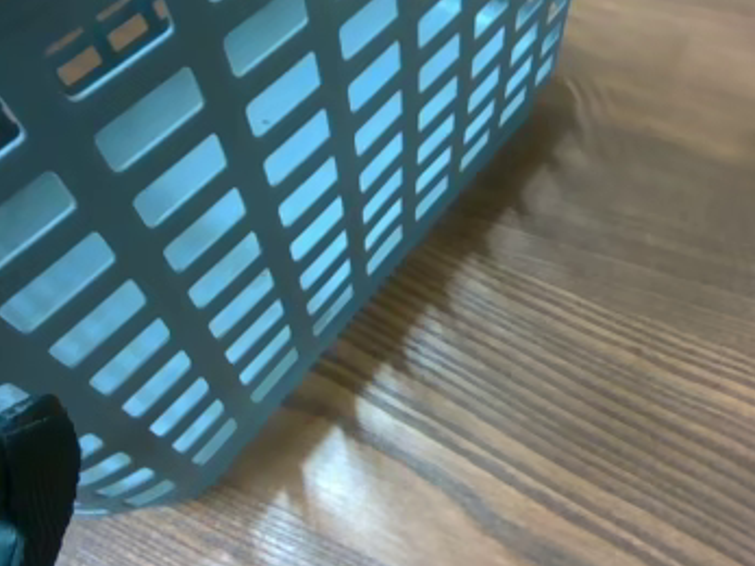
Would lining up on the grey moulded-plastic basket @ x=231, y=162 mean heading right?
nope

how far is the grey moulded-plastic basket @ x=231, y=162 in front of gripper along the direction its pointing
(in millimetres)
98 millimetres

